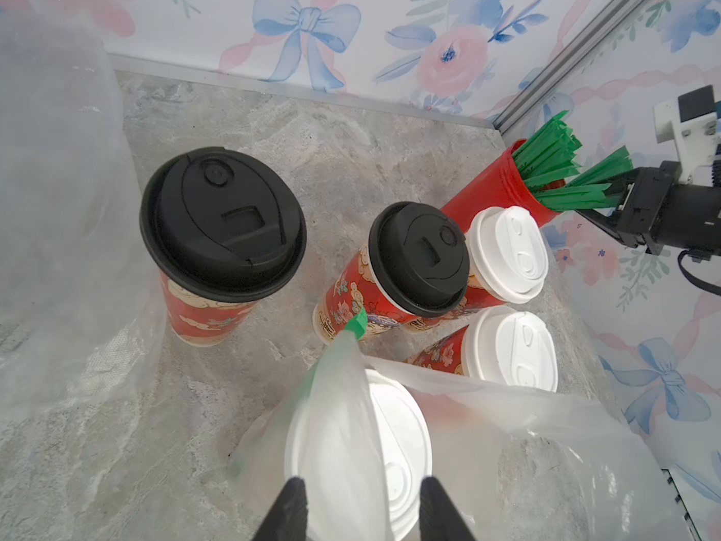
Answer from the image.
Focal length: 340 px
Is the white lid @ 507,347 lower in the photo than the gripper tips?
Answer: No.
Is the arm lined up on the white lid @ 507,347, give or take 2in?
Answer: No.
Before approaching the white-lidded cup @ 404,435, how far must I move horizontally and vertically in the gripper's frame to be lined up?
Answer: 2.1cm to the right, then 6.7cm down.
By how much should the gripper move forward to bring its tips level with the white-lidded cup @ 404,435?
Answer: 7.8cm.
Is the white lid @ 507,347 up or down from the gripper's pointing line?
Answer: Down.
